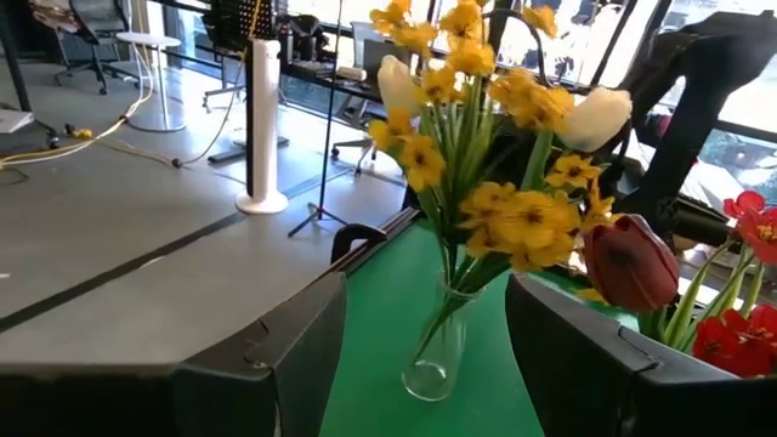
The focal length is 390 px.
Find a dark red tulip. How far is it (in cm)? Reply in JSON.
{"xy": [629, 259], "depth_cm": 17.1}
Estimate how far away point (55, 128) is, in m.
2.934
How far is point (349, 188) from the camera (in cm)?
291.5
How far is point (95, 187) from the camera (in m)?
2.375
